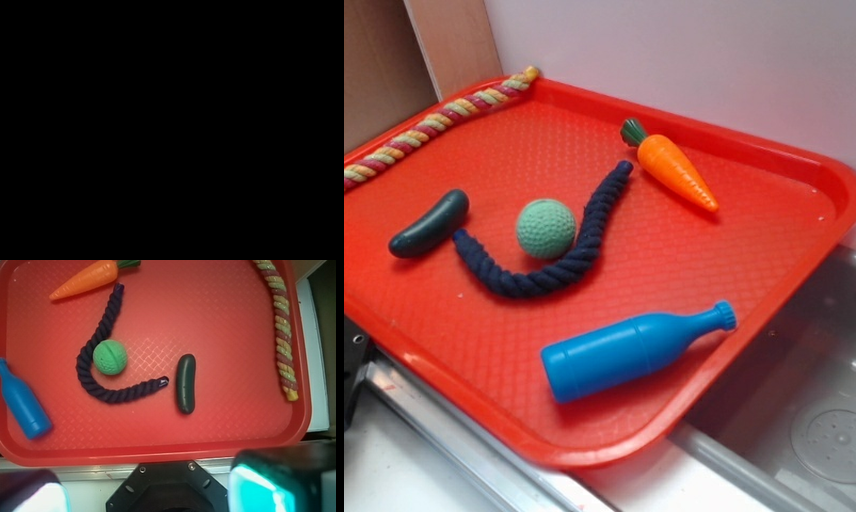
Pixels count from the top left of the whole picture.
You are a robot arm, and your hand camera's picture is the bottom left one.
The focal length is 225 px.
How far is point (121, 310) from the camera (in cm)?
29.4
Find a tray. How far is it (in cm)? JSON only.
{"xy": [216, 319], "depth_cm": 29.8}
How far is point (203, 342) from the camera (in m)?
0.295
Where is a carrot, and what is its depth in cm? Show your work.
Pixel: (87, 278)
Opposite edges: (89, 266), (99, 287)
Span in pixels = √((99 - 89)² + (287 - 266)²) = 23 px
True span ≈ 2.9 cm
Depth = focal length · true span / span in pixels = 225 · 2.9 / 23 = 28.4 cm
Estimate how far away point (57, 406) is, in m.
0.282
